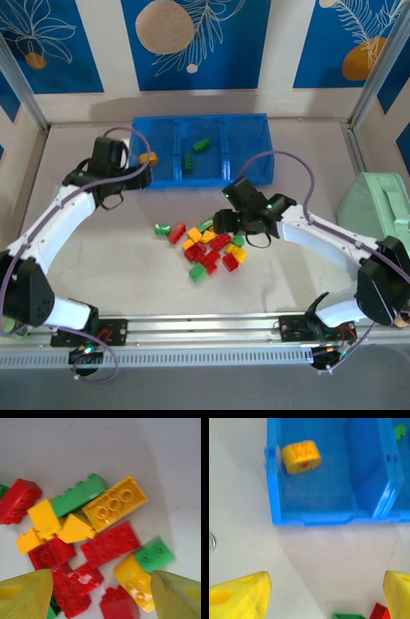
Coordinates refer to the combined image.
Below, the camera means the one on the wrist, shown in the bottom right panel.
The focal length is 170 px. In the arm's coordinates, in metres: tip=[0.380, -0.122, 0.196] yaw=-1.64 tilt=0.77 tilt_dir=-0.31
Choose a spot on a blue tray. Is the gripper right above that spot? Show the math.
Blue tray: pixel (316, 518)
Spot straight below the gripper: (302, 572)
Offset right in the picture ≈ 0.012 m
Offset up in the picture ≈ 0.072 m
Picture right, in the arm's axes = (cos(yaw), sin(yaw)) = (cos(-1.64), sin(-1.64)) = (-0.069, -0.998)
Picture up, in the arm's axes = (-sin(yaw), cos(yaw)) = (0.998, -0.069)
Move = offset right * picture right + offset up * picture up = 0.012 * (-0.069, -0.998) + 0.072 * (0.998, -0.069) = (0.071, -0.017) m
Goal = tip + move = (0.380, -0.122) + (0.071, -0.017) = (0.451, -0.139) m
Distance to move = sqrt(0.071^2 + (-0.017)^2) = 0.073 m
Lined up (within 0.02 m)? 0.073 >= 0.02, so no
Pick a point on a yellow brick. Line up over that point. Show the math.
Yellow brick: pixel (301, 457)
Spot straight below the gripper: (302, 572)
Offset right in the picture ≈ -0.010 m
Offset up in the picture ≈ 0.175 m
Picture right, in the arm's axes = (cos(yaw), sin(yaw)) = (cos(-1.64), sin(-1.64)) = (-0.069, -0.998)
Picture up, in the arm's axes = (-sin(yaw), cos(yaw)) = (0.998, -0.069)
Move = offset right * picture right + offset up * picture up = -0.010 * (-0.069, -0.998) + 0.175 * (0.998, -0.069) = (0.175, -0.002) m
Goal = tip + move = (0.380, -0.122) + (0.175, -0.002) = (0.555, -0.124) m
Distance to move = sqrt(0.175^2 + (-0.002)^2) = 0.175 m
Lined up before moving (within 0.02 m)? 0.175 >= 0.02, so no
